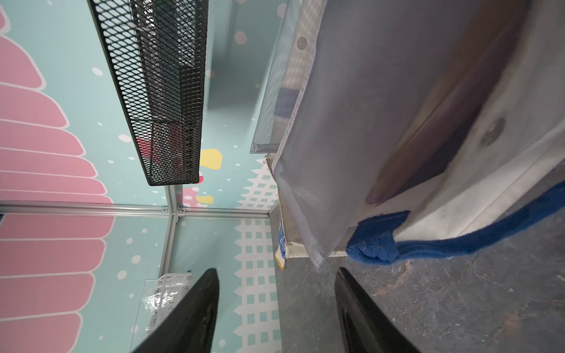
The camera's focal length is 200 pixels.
**What's the straight distance from the spot at (60, 100) over to the spot at (94, 199) (cm)?**
46.7 centimetres

**What's the straight distance from the spot at (48, 311) over to the spot at (99, 278) (cm)?**
12.6 centimetres

**What's the straight distance from the spot at (488, 281) over to the spot at (311, 35) (cm)?**
34.4 centimetres

**please estimate depth for the spot at (94, 199)
I need it in cm.**
74.9 centimetres

**Which would the camera see as farther away: the spot at (99, 278) or the spot at (488, 281)?**
the spot at (99, 278)

**Of the two, the spot at (311, 35) and the spot at (48, 311), which is closest to the camera?**
the spot at (311, 35)

**I need to know which is nearer the camera, the spot at (60, 100) or the spot at (290, 89).**
the spot at (290, 89)

